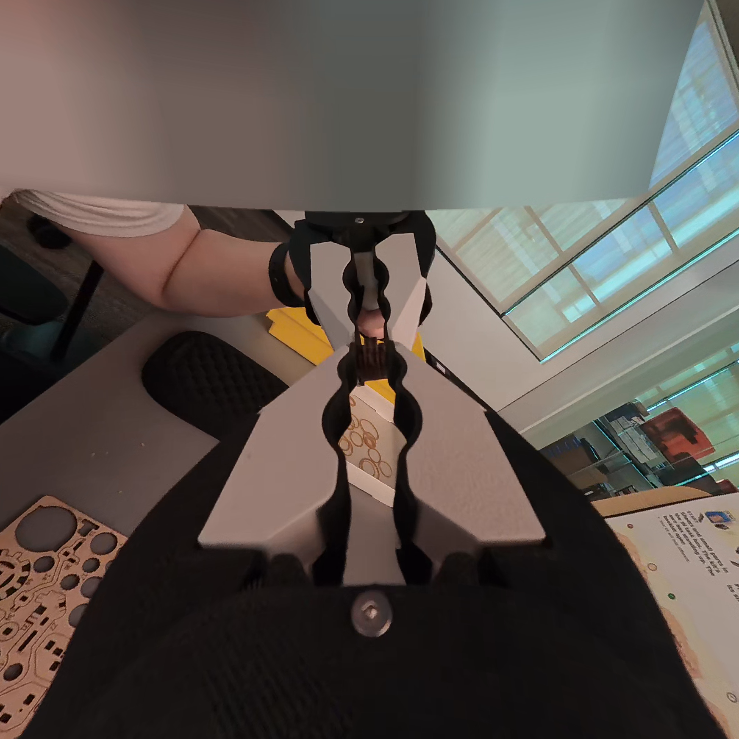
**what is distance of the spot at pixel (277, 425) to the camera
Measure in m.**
0.091 meters

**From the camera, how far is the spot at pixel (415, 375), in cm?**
11.1 centimeters

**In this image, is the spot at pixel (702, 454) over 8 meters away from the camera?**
no

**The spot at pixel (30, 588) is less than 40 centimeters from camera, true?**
yes

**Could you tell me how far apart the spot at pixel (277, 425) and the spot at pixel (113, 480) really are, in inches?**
11.0 inches

